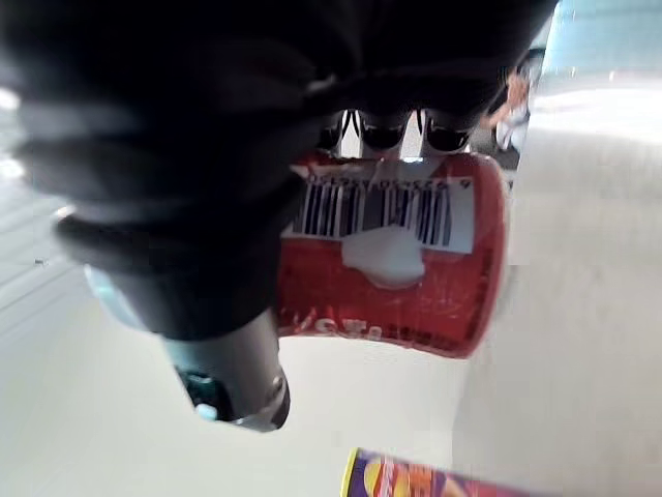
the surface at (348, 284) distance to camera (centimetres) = 9.0
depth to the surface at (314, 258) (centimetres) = 9.1
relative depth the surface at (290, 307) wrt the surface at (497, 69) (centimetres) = 2.1
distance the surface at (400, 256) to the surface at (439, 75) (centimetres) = 4.4
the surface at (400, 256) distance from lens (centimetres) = 8.8
